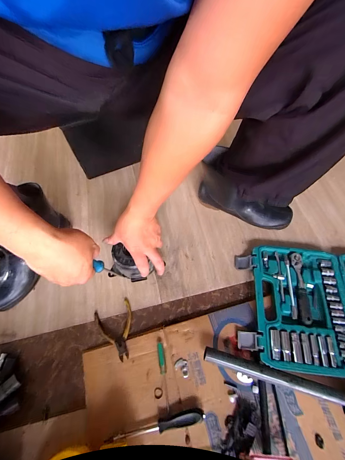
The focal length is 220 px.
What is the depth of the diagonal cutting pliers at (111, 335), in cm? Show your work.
Opposite edges: (125, 297), (126, 358)
Actual size across the line of sight ≈ 12.9 cm
Apparent size = √((126 − 125)² + (358 − 297)²) = 61 px
Depth = focal length × actual size / apparent size = 220 × 12.9 / 61 = 46.5 cm
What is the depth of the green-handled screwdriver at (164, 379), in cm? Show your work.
Opposite edges: (159, 336), (167, 413)
Actual size across the line of sight ≈ 14.7 cm
Apparent size = √((167 − 159)² + (413 − 336)²) = 77 px
Depth = focal length × actual size / apparent size = 220 × 14.7 / 77 = 42.0 cm
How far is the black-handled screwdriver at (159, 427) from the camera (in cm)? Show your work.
Opposite edges: (110, 442), (204, 413)
Actual size across the line of sight ≈ 17.0 cm
Apparent size = √((204 − 110)² + (442 − 413)²) = 98 px
Depth = focal length × actual size / apparent size = 220 × 17.0 / 98 = 38.2 cm
